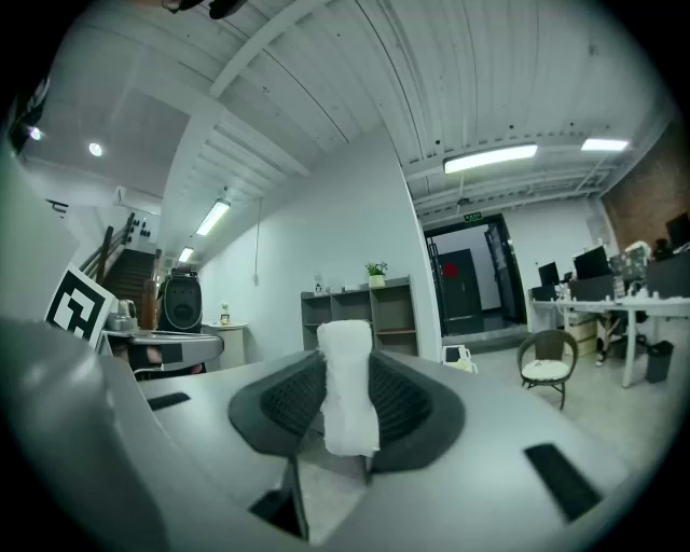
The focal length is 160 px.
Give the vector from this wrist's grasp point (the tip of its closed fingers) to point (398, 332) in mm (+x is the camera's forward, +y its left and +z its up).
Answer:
(769, -300, -283)

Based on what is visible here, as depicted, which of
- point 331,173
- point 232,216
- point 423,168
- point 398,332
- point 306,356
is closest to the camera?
point 306,356

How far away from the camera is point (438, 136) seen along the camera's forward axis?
139.6 centimetres

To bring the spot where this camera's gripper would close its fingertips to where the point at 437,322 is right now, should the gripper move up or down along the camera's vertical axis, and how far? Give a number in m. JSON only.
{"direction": "down", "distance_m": 0.273}

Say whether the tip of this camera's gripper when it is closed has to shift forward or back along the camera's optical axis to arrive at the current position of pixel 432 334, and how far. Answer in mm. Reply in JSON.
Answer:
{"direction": "forward", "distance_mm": 777}

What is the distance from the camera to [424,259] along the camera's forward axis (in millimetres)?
983

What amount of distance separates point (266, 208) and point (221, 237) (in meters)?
1.81

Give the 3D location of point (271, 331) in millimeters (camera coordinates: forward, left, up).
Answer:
(1641, 833, -635)

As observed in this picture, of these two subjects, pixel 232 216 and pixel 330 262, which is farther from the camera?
pixel 232 216

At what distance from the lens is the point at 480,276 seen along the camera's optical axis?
3239mm

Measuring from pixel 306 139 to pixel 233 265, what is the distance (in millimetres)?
2164

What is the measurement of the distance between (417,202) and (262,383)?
10.022 ft

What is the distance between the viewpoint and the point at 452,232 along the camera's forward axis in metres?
3.40

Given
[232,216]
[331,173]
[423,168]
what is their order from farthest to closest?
[232,216]
[423,168]
[331,173]

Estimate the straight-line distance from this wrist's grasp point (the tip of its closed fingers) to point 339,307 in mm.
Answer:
1111

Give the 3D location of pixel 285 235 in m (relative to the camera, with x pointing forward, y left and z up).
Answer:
(1.734, 0.692, 0.429)

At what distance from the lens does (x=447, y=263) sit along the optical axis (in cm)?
362.1

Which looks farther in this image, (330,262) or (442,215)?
(442,215)

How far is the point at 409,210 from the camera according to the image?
1.07m

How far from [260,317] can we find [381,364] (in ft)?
6.70

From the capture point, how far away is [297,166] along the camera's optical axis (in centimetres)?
156.6

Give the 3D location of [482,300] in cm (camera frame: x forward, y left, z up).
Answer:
(314.4, -316.8, -62.0)

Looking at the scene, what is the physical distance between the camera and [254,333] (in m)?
1.80

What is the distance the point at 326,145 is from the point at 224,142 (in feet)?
3.65

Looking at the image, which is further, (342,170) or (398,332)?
(342,170)

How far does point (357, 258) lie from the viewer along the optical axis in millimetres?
1218

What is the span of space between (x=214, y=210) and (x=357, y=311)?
2.30 meters
